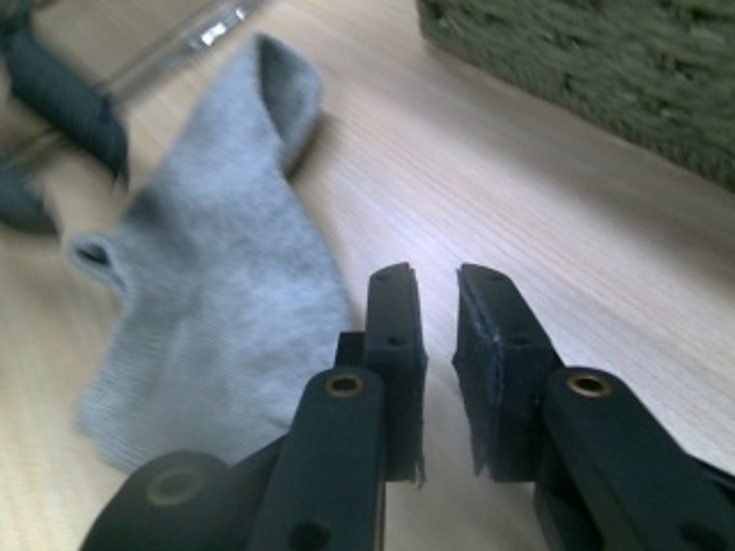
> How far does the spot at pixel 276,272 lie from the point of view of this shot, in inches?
5.2 inches
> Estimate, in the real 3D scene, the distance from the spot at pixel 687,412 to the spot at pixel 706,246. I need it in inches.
1.6 inches
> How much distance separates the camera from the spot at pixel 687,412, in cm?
9.9 centimetres
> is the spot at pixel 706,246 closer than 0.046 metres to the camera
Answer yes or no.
No
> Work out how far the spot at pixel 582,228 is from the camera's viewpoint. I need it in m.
0.125 metres
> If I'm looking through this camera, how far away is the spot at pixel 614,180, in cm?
12.8 centimetres
